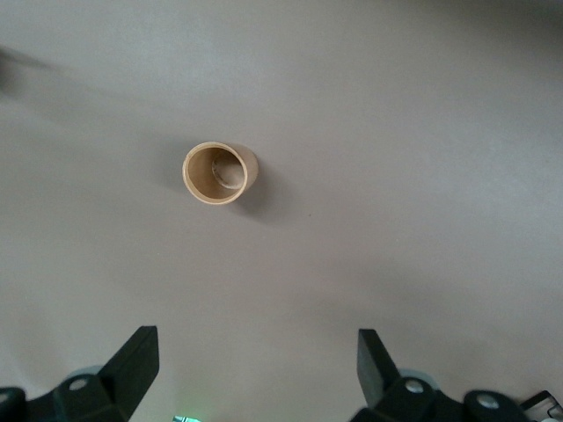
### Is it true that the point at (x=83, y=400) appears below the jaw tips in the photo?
Yes.

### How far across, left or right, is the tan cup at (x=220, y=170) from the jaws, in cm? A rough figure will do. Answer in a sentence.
For the fingers to line up with the tan cup at (x=220, y=170), the hand should shift 9 cm left.

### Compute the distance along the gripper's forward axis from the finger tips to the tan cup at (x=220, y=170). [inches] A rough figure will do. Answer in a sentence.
The tan cup at (x=220, y=170) lies ahead of the gripper tips, along the gripper axis, by 15 in.

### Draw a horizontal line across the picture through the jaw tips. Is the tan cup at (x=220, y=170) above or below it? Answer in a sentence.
In the picture, the tan cup at (x=220, y=170) is above the jaw tips.

